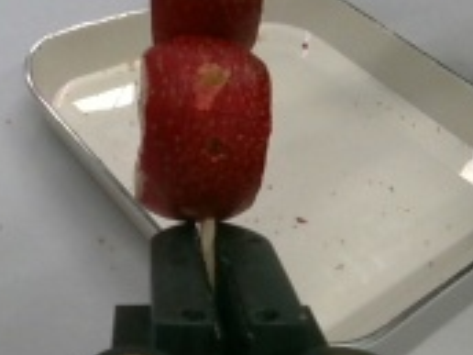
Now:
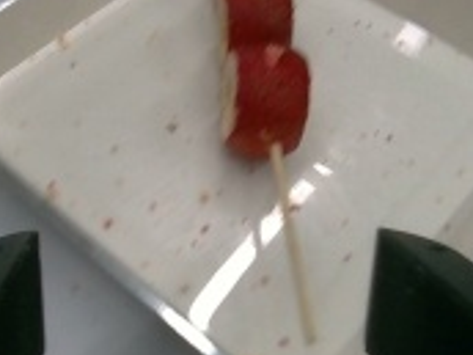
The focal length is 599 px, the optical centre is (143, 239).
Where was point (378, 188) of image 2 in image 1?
[375, 222]
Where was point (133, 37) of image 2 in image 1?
hidden
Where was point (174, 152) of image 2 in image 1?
hidden
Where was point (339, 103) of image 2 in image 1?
[353, 155]
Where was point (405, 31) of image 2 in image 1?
[418, 118]
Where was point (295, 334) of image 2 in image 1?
hidden
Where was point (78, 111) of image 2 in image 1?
[134, 115]
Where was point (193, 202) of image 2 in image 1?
hidden
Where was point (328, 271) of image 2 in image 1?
[322, 272]
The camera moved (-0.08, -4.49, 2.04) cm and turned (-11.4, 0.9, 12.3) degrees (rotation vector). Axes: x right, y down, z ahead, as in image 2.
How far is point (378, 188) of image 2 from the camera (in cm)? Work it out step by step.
Same point in image 1: (375, 222)
Lens distortion: small
Without the rotation = (375, 222) rotated by (11.4, -0.9, -12.3) degrees = (350, 52)
Disparity in y = 52 − 188 = -136 px
Pixels from centre = 52 − 239 = -187 px
Depth = (focal length × move down − pixels from centre × move ahead) ÷ disparity = (599 × (-4.49) − (-187) × 2.04) ÷ (-136) = (-2689.51 − (-381.48)) ÷ (-136) = -2308.03 ÷ (-136) = 17.0 cm
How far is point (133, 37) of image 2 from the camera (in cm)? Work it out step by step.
Same point in image 1: hidden, so can't triangulate
Depth by eye ≈ 19.8 cm
